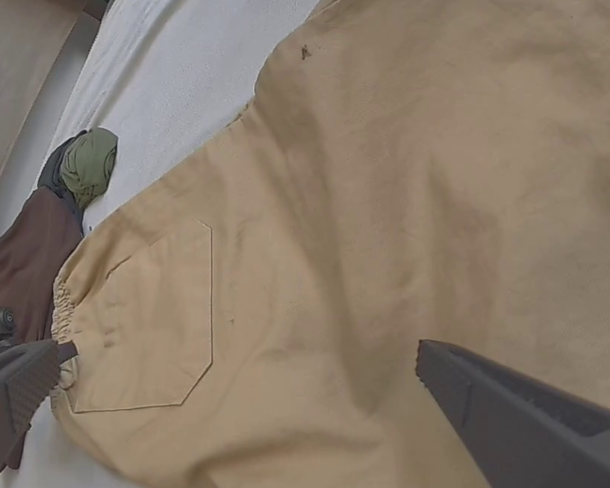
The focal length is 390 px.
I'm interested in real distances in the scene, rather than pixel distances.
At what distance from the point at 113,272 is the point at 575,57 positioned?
0.337m

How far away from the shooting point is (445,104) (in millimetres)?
168

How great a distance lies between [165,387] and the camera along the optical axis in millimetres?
217

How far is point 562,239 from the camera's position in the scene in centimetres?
12.6

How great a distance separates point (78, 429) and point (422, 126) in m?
0.284

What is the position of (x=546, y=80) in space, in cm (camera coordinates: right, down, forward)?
(10.1, -6.0, 13.7)

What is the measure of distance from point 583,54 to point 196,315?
23.2 centimetres

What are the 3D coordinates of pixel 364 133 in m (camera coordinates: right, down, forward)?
(0.030, -0.052, 0.182)

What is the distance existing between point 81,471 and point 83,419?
11.3cm

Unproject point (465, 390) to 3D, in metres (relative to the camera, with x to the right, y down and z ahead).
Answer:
(0.035, 0.033, 0.083)

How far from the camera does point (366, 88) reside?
18.3 cm

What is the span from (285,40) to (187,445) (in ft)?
0.736

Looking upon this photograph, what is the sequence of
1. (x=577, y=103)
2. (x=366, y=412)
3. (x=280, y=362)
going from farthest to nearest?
(x=280, y=362) → (x=366, y=412) → (x=577, y=103)

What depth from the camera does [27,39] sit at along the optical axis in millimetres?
869

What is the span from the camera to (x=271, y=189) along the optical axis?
0.231 metres

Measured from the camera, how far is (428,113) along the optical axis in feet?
0.570

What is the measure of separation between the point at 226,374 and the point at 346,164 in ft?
0.402

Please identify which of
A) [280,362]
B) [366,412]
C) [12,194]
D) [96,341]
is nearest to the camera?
[366,412]

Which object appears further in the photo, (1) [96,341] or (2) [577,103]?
(1) [96,341]

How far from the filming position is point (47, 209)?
0.483 m

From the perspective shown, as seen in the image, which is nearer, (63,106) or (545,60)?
(545,60)

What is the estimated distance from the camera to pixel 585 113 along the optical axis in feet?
0.411

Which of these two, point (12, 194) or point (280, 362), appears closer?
point (280, 362)
